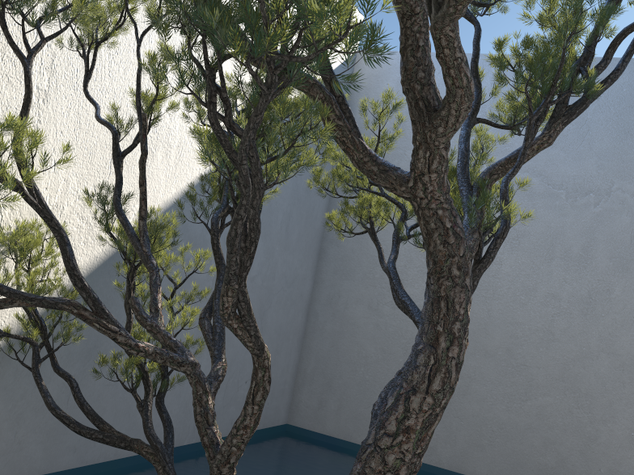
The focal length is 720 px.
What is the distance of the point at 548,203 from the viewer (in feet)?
14.9

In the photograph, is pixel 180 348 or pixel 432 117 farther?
pixel 180 348

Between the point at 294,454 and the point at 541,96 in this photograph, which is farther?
the point at 294,454

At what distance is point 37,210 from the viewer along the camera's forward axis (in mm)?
1767

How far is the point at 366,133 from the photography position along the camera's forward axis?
5142 mm

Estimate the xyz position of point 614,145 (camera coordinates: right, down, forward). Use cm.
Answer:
(183, -57, 444)

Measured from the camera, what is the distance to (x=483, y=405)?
4532 mm

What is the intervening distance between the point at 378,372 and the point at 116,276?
2.20m

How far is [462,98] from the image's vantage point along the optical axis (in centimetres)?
162

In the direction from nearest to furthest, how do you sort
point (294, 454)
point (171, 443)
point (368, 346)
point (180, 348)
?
point (180, 348)
point (171, 443)
point (294, 454)
point (368, 346)

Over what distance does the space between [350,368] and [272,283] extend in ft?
2.85

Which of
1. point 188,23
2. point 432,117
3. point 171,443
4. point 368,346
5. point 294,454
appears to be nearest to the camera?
point 188,23

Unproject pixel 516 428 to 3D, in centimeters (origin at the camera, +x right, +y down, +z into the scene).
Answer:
(125, 120, 443)

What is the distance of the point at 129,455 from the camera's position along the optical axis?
139 inches

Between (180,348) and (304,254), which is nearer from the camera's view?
(180,348)

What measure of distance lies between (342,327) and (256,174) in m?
3.57

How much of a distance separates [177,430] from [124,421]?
0.48 m

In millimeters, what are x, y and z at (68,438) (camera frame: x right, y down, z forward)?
(-1098, 887, 3117)

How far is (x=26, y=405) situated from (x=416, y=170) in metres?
1.97

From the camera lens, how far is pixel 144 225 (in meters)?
2.18

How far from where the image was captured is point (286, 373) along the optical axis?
4.96m

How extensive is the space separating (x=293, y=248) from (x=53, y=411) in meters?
2.67

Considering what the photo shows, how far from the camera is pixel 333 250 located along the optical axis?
5123 mm
